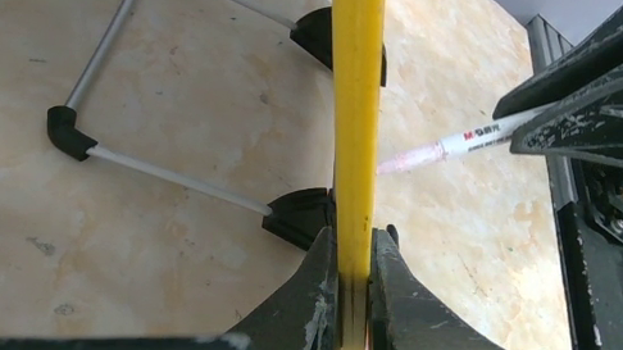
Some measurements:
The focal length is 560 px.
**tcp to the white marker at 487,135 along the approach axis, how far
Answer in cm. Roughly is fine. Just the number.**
7

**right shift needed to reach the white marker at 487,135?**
Yes

